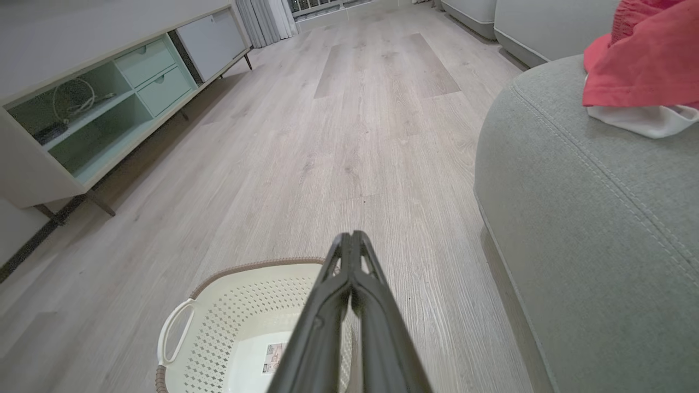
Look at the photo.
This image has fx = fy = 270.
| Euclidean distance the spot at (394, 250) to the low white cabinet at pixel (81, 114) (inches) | 55.6 |
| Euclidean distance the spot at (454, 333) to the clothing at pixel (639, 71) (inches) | 17.8 |
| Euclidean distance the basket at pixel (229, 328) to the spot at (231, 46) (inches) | 93.9 |
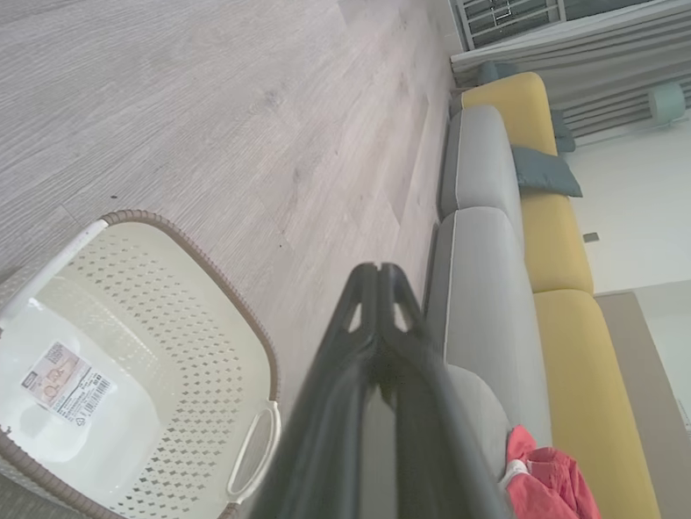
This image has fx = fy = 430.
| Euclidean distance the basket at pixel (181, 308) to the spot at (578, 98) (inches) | 176.5 |
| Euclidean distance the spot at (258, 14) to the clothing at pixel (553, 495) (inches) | 43.4 |
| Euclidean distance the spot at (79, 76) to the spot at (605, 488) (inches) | 75.7 |
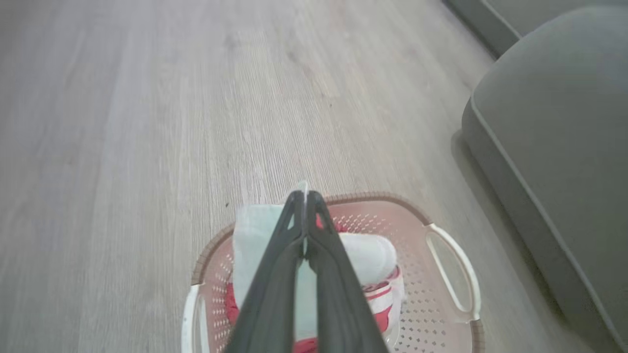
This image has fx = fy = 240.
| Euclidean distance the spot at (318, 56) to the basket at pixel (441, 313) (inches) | 26.7 |
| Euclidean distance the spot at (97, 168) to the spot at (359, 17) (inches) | 35.9 |
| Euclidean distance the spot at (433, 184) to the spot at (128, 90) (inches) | 28.4 |
